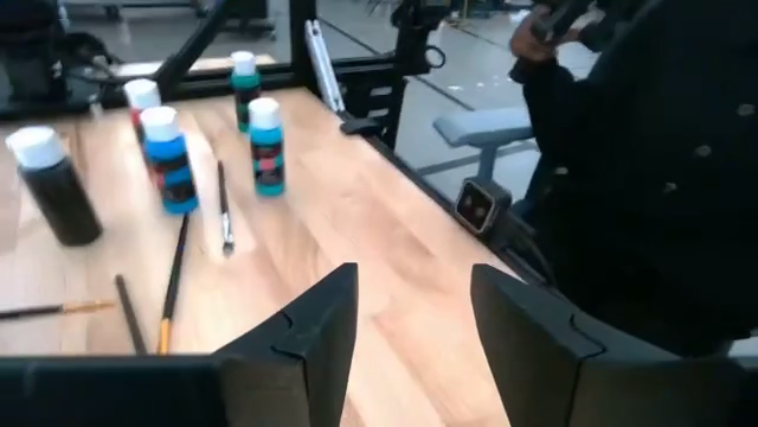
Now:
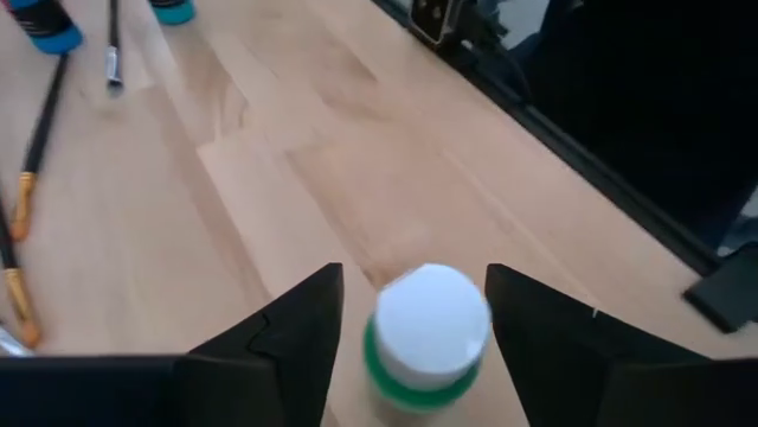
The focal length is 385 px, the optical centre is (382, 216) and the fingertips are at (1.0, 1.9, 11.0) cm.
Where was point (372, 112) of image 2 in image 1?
[435, 284]
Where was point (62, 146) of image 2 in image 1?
[187, 295]
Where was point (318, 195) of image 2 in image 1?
[402, 355]
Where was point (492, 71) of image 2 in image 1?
[520, 256]
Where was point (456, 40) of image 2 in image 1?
[493, 231]
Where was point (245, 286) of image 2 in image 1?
out of view
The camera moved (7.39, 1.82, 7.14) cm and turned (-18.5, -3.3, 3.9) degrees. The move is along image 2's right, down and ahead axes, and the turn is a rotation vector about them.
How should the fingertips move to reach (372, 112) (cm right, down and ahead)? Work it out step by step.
Same point in image 1: (435, 284)
Lens distortion: small
Without the rotation = (435, 284) rotated by (18.5, 3.3, -3.9) degrees = (458, 154)
Parallax in x = 458 - 372 = 86 px
Pixels from centre = 458 - 382 = 76 px
Depth = (focal length * move right - pixels from centre * move ahead) / parallax = (385 * 7.39 - 76 * 7.14) / 86 = (2845.15 - 542.64) / 86 = 2302.51 / 86 = 26.8 cm
Right of the camera = (x - centre x) * depth / focal length = (372 - 382) * 26.8 / 385 = -0.7 cm
Down from the camera = (y - centre y) * depth / focal length = (112 - 216) * 26.8 / 385 = -7.2 cm
From the fingertips = (right, down, depth) - fingertips = (-0.7, -7.2, 26.8) - (1.0, 1.9, 11.0) = (-1.7, -9.1, 15.8) cm
Between the fingers? no
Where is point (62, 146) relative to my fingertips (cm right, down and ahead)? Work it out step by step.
Same point in image 1: (187, 295)
Lens distortion: small
Without the rotation = (187, 295) rotated by (18.5, 3.3, -3.9) degrees = (219, 181)
Parallax in x = 219 - 62 = 157 px
Pixels from centre = 219 - 382 = -163 px
Depth = (focal length * move right - pixels from centre * move ahead) / parallax = (385 * 7.39 - (-163) * 7.14) / 157 = (2845.15 - (-1163.82)) / 157 = 4008.97 / 157 = 25.5 cm
Right of the camera ~ -21.5 cm
Down from the camera ~ -4.7 cm
From the fingertips = (right, down, depth) - fingertips = (-21.5, -4.7, 25.5) - (1.0, 1.9, 11.0) = (-22.5, -6.6, 14.5) cm
Between the fingers? no
